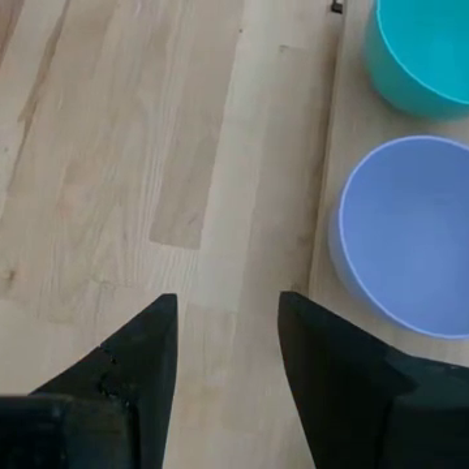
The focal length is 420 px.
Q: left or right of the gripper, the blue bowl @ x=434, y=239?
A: right
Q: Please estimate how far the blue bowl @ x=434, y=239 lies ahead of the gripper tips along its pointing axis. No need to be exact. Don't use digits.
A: two hundred thirty-three millimetres
